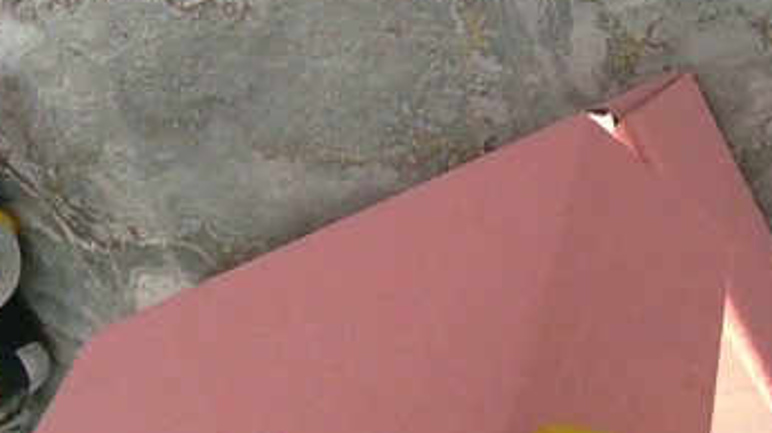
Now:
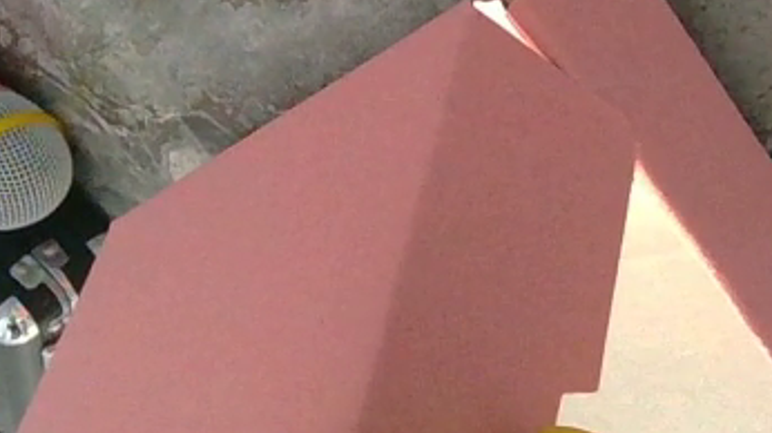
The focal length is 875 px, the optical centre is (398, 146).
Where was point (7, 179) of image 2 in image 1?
out of view
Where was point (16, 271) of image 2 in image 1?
out of view
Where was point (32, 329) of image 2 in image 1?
out of view
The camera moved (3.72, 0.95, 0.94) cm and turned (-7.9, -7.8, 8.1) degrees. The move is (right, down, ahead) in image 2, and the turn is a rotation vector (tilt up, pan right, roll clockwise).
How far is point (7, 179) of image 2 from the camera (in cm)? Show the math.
Match in image 1: out of view, so can't triangulate
Depth by eye ≈ 33.2 cm
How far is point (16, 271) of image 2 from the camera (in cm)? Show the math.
Match in image 1: out of view, so can't triangulate
Depth by eye ≈ 35.8 cm
